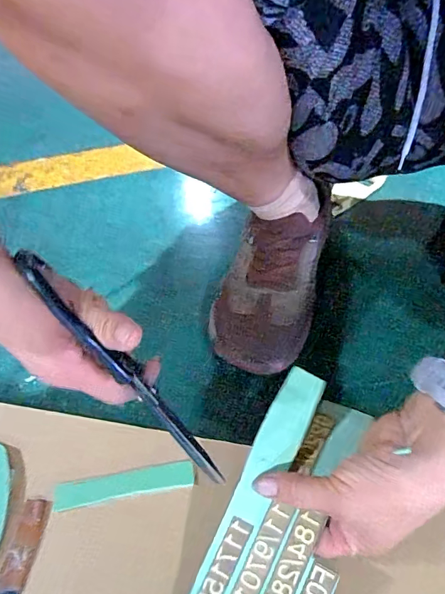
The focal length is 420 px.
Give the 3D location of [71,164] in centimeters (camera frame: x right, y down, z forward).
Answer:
(-24.5, -21.2, 71.8)

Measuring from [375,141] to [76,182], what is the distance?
49.1 cm

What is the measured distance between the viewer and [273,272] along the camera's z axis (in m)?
0.420

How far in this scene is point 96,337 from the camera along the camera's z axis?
0.248 metres

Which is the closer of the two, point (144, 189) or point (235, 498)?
point (235, 498)

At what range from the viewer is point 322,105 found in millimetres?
284

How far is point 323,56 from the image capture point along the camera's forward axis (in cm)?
24.4

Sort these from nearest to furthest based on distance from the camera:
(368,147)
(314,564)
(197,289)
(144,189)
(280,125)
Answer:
(314,564) < (280,125) < (368,147) < (197,289) < (144,189)

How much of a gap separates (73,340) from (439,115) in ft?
1.077

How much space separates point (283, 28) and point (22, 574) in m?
0.372

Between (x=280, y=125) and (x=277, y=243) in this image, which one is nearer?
(x=280, y=125)

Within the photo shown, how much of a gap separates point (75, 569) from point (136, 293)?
283 millimetres

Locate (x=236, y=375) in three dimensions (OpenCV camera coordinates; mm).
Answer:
(13, 76, 394)

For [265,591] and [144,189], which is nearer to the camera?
[265,591]

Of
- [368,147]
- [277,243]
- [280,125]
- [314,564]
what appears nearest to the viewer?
[314,564]

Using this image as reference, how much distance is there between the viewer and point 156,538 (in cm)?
29.6

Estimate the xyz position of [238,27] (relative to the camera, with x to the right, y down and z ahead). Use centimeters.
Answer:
(0.7, -11.8, 19.7)

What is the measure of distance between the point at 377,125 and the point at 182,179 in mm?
379

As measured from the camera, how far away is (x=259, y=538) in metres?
0.252

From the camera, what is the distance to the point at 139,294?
1.599ft

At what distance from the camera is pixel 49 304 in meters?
0.247

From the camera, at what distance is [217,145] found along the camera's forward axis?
0.888 feet

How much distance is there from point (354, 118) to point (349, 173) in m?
0.081
